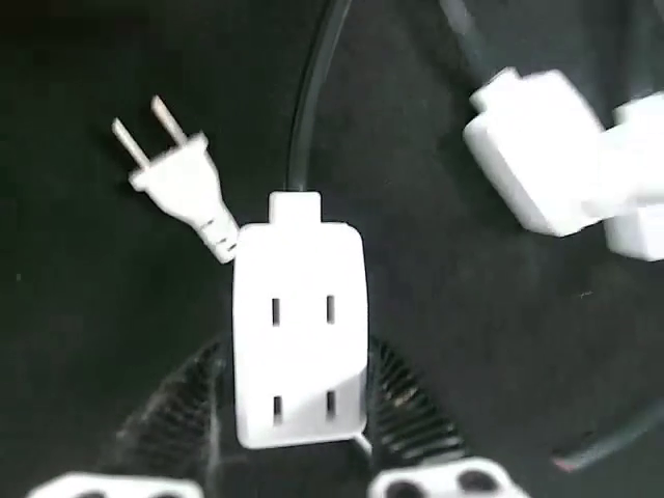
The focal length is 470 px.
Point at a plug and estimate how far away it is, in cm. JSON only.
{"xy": [181, 178], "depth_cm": 13.5}
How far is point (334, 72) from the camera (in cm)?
13.9
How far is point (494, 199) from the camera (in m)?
0.165
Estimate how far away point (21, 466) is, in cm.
16.6
